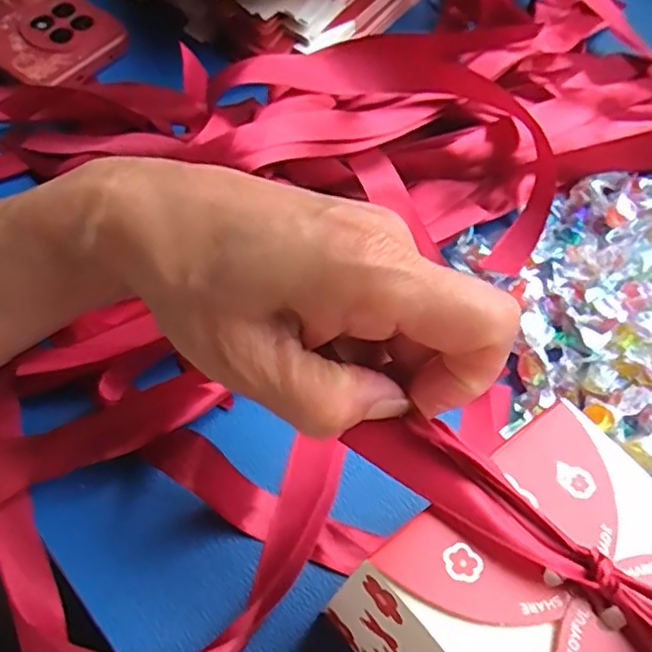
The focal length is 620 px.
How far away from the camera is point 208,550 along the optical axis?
23.3cm

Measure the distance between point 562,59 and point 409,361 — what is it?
10.89 inches

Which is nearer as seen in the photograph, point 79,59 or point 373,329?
point 373,329

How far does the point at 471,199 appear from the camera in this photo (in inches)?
13.54

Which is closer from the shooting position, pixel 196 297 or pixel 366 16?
pixel 196 297

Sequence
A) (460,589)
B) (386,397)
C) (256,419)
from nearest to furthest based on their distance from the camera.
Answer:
(460,589), (386,397), (256,419)

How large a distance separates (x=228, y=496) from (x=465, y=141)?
21.5 centimetres

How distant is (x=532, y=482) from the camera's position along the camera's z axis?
0.176 metres

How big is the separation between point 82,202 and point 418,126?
21.2 centimetres

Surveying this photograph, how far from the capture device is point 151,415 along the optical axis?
0.242 m

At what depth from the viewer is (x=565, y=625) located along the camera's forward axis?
15.4 cm

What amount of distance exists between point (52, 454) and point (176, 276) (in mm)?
111

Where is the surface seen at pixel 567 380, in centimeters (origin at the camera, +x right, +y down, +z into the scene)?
(10.5, 2.5, 28.6)

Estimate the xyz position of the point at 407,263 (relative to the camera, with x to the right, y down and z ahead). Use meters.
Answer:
(0.020, -0.015, 0.159)

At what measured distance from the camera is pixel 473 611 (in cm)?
15.4

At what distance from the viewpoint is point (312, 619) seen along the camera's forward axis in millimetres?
226

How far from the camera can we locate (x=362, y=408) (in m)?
0.173

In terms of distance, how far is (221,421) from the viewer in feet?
0.879

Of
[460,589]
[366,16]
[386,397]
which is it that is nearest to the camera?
[460,589]

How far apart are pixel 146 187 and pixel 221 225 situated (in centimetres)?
2.9

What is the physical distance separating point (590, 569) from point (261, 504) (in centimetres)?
11.8

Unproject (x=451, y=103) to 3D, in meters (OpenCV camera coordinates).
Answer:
(0.065, -0.117, 0.352)

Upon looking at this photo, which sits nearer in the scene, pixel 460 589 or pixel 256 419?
pixel 460 589
